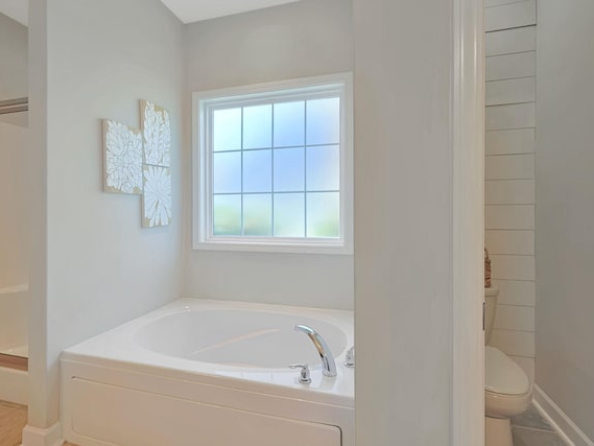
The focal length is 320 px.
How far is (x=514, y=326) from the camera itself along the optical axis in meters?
2.19

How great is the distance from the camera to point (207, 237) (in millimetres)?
2728

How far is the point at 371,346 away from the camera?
3.32ft

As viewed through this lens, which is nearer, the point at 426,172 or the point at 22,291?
the point at 426,172

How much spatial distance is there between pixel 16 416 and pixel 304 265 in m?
1.99

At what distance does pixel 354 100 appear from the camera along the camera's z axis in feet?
3.36

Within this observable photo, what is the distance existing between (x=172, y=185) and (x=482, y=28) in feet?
7.44

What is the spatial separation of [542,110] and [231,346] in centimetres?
256

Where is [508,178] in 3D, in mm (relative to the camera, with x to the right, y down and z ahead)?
(1385, -294, 2195)

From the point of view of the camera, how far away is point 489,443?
1522mm

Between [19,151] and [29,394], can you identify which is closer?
[29,394]

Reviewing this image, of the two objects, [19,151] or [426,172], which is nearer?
[426,172]

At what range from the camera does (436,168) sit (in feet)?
3.17

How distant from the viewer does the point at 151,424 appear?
1483 millimetres

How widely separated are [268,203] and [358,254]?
1708 mm

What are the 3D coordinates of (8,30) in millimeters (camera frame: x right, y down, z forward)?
(-2359, -1571, 2537)

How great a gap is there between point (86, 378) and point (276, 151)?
1.94 metres

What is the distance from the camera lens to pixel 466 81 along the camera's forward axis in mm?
902

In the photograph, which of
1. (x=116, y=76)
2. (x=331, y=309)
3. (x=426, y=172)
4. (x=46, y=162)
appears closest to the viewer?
(x=426, y=172)

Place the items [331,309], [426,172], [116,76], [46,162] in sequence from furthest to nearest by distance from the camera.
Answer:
[331,309]
[116,76]
[46,162]
[426,172]

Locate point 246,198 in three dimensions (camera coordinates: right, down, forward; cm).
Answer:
(-43, -20, 271)

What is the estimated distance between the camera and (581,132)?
1.70 m

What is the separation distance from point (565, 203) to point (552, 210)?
13cm
